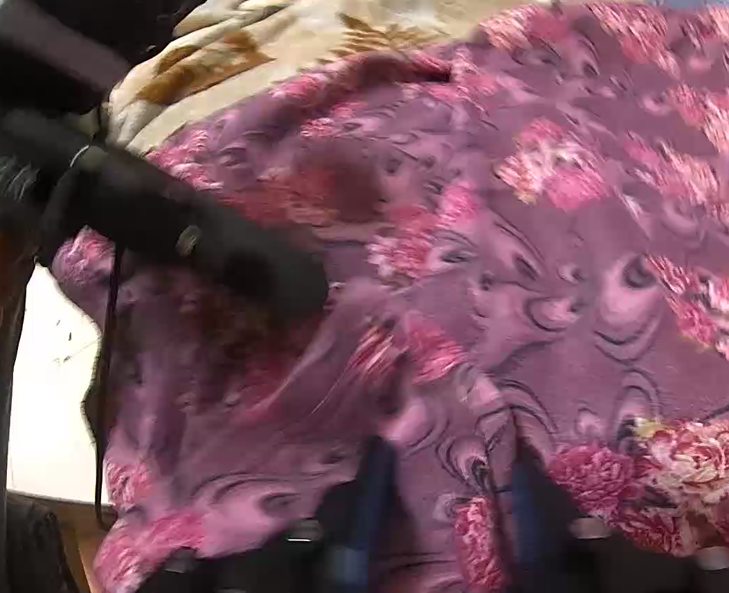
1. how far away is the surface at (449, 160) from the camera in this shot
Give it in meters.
0.175 m
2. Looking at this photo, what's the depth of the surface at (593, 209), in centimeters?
13.7 cm
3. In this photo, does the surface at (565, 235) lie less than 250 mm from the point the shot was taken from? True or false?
True
